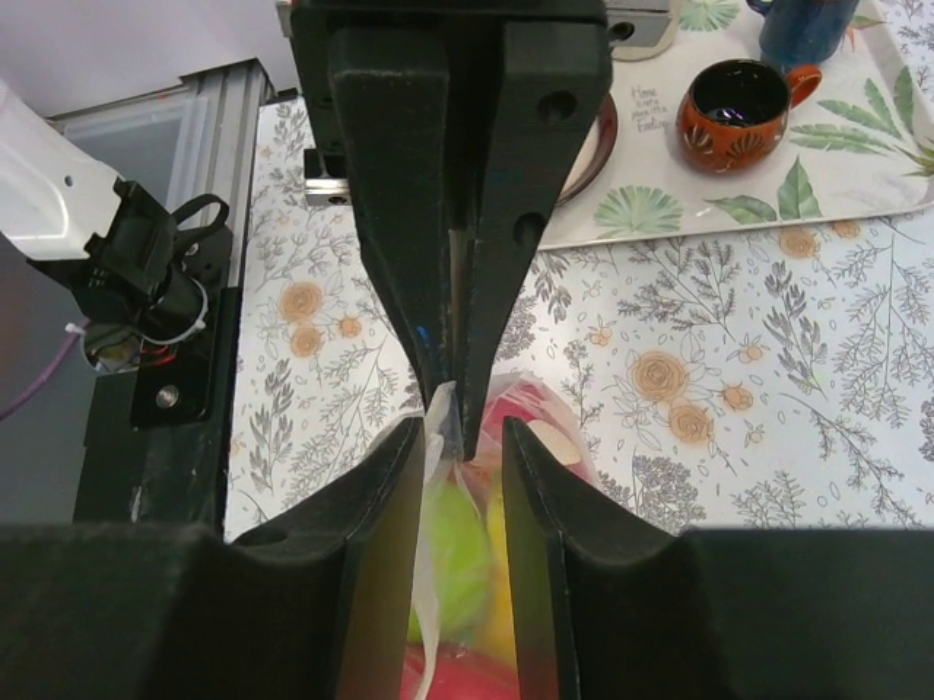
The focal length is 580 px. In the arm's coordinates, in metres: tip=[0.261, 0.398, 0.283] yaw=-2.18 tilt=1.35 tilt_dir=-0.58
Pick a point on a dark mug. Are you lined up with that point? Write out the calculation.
Dark mug: pixel (734, 108)
Going straight down, the gripper lands at: (524, 563)
Error right in the picture ≈ 0.188 m
Error up in the picture ≈ 0.340 m
Picture right, in the arm's axes = (cos(yaw), sin(yaw)) = (cos(-2.18), sin(-2.18)) = (-0.572, -0.820)
Picture up, in the arm's axes = (-sin(yaw), cos(yaw)) = (0.820, -0.572)
Move = error right × picture right + error up × picture up = 0.188 × (-0.572, -0.820) + 0.340 × (0.820, -0.572) = (0.171, -0.349) m
Target = tip + move = (0.261, 0.398) + (0.171, -0.349) = (0.432, 0.049) m
Distance to move = √(0.171² + (-0.349)²) = 0.389 m
Lined up (within 0.02 m)? 0.389 ≥ 0.02, so no
